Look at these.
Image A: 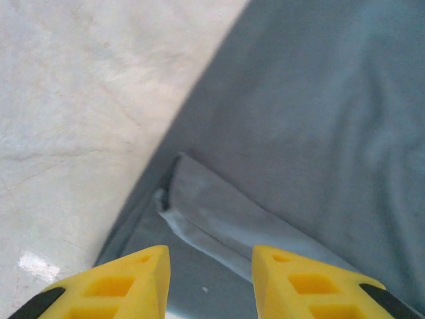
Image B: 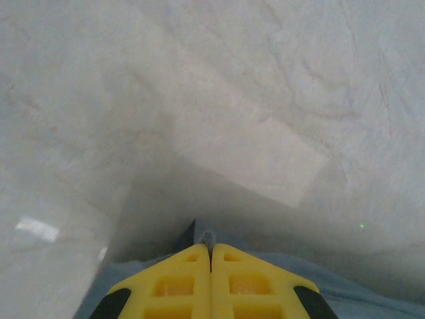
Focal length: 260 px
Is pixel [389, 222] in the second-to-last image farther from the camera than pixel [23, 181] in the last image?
yes

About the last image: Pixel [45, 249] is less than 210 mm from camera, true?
yes

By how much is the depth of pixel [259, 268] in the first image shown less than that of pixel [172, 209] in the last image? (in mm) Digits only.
102

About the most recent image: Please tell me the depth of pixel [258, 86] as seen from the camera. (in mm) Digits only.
177

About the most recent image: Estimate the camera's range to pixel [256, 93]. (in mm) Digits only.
178

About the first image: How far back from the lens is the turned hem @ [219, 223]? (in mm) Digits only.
202

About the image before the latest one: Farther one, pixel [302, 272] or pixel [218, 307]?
pixel [218, 307]

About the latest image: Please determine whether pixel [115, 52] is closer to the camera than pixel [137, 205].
yes

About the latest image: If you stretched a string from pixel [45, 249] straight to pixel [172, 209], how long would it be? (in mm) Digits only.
86

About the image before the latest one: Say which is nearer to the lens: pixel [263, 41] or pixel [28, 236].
pixel [28, 236]

